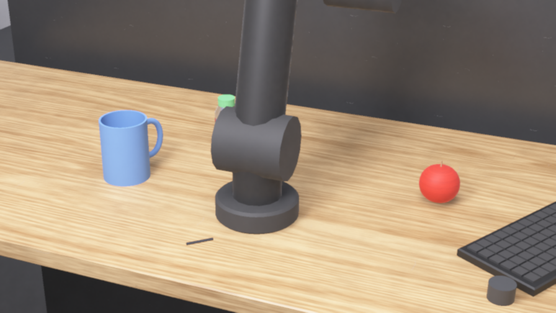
Using depth, how far is the cap at <501, 290> from the mug at <127, 146>? (in m) Number only.
=> 0.62
How much distance separates the camera from the mug at <127, 146>? (in m) Number only.
=> 1.39
Tell me how far into the scene pixel <49, 153> sits, measured from the camera. (in m) Number only.
=> 1.53
Tell me which of pixel <439, 202> and the cap at <501, 290> sits nearer to the lens.
=> cap at <501, 290>
What's the distance to pixel <275, 49> from the camera position? (in m) Number only.
=> 1.22
What's the distance between pixel <265, 138> and pixel <49, 153>? (in m) Number only.
=> 0.49
